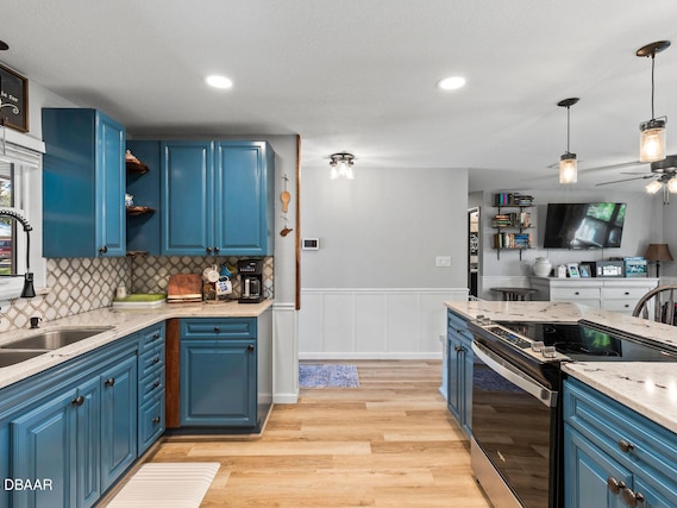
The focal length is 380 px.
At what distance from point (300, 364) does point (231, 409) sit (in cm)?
192

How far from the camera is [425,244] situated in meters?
4.95

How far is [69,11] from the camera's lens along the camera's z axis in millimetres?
1640

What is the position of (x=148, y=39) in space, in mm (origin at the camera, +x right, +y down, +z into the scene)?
(-936, -1053, 1861)

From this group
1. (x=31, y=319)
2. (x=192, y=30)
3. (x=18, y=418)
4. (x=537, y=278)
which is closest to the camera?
(x=18, y=418)

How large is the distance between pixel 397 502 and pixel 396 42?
96.4 inches

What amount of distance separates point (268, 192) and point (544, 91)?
215 centimetres

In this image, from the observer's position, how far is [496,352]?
2039 millimetres

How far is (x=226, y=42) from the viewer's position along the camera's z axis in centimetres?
188

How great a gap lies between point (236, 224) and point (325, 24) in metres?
1.81

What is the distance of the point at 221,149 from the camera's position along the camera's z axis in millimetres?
3117

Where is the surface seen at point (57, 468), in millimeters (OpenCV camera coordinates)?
(-1229, 937, 1655)

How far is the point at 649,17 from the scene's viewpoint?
5.47 feet

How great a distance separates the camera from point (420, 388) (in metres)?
3.88

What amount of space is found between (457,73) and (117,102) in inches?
91.2

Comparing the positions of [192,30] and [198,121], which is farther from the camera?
[198,121]

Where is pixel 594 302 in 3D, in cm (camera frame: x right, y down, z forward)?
(406, 77, 603)

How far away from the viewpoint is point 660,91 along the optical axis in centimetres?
250

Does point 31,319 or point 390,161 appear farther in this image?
point 390,161

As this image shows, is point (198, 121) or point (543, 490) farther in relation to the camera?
point (198, 121)

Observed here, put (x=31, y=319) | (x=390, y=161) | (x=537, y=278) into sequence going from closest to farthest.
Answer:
(x=31, y=319), (x=390, y=161), (x=537, y=278)

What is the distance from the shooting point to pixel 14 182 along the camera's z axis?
2.26 metres

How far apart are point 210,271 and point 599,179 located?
5502 mm
